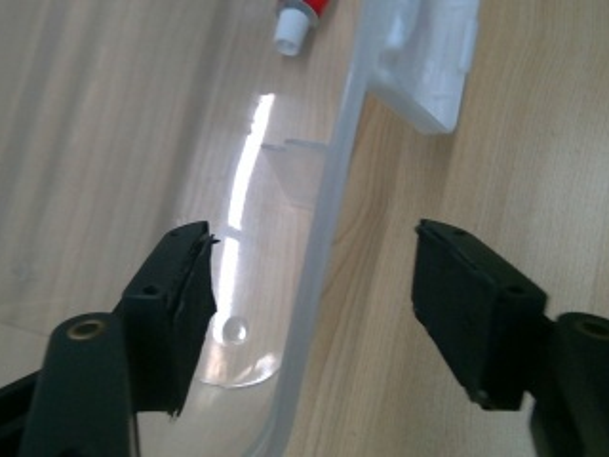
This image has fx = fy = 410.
Query: depth of the tube at pixel (299, 19)
Result: 0.196 meters.
Query: In the actual world, the tube at pixel (299, 19) is how far from the point at (86, 197)?
Result: 0.142 meters.
Query: Along the viewing direction, how far away is the point at (368, 147)?
Result: 0.208 meters.
Query: distance camera the point at (579, 341)
Result: 0.068 meters.
Query: Is the point at (143, 322) farther from the camera than the point at (86, 197), or is it the other way around?
Result: The point at (86, 197).
